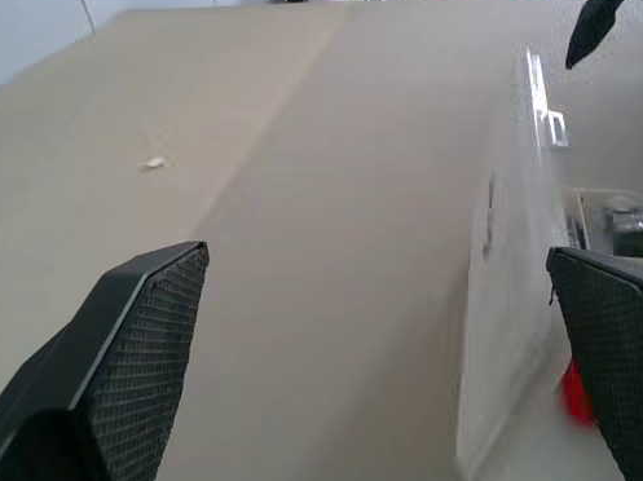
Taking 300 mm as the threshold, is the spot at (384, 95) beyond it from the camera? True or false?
true
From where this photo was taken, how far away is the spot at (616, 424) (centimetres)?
Estimated at 7.6 cm.
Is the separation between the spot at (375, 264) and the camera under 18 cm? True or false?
false
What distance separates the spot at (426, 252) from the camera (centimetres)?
29.1 cm.
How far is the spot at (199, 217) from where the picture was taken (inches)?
That's 13.8 in.
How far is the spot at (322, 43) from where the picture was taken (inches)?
Somewhere near 23.7 in.
